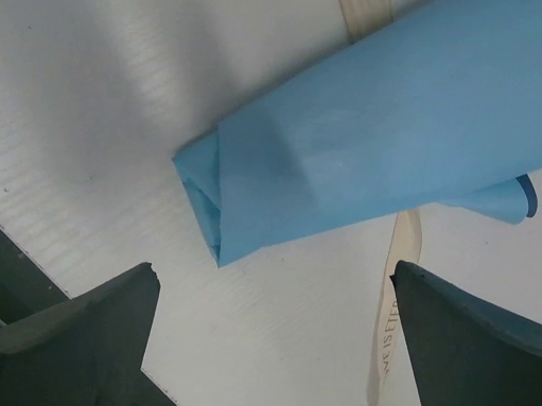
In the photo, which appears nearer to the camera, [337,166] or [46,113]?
[46,113]

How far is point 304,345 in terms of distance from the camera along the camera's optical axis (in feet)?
0.919

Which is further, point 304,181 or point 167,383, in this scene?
point 167,383

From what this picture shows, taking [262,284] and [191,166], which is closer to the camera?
[191,166]

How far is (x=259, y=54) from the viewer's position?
196 millimetres

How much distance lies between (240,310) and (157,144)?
11.1 cm

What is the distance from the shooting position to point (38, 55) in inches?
6.34

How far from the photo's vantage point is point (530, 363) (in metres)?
0.067

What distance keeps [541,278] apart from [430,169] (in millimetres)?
264

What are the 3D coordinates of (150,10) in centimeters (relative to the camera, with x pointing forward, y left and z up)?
(17.1, 4.9, 7.8)

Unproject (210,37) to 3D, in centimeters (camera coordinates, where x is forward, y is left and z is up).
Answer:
(18.5, 2.6, 7.2)

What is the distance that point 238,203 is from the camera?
0.637ft

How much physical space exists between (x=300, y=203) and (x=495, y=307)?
119 mm

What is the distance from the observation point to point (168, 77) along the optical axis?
7.21 inches

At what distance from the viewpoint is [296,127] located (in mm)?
195

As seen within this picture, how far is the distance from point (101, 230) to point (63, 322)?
4.37 inches

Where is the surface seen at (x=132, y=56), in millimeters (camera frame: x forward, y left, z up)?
(174, 57, 60)

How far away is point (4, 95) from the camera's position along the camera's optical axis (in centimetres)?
16.1

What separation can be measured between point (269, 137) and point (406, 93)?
0.069 meters

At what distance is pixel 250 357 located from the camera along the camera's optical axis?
0.861 ft

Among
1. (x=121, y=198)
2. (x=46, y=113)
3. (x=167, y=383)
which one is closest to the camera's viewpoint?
(x=46, y=113)

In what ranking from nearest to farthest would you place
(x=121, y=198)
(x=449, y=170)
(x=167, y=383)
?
(x=121, y=198)
(x=449, y=170)
(x=167, y=383)

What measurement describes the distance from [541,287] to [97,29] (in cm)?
43.0
